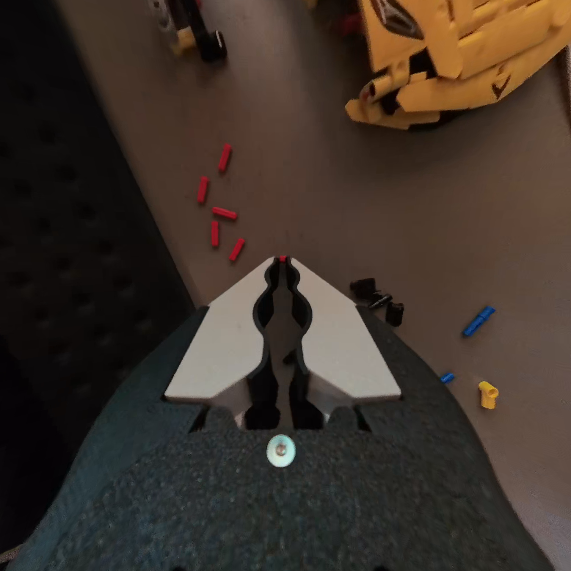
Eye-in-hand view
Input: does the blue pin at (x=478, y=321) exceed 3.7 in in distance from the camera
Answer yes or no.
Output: yes
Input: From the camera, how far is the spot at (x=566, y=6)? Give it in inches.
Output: 4.1 in.
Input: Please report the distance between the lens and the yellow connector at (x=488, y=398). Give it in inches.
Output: I'd estimate 6.4 in.
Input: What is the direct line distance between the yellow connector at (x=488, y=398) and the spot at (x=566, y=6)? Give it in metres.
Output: That's roughly 0.205 m.
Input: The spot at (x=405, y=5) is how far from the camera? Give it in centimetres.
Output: 9.6 cm, roughly.
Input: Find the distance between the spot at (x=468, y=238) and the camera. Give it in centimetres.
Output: It's about 15.4 cm away.
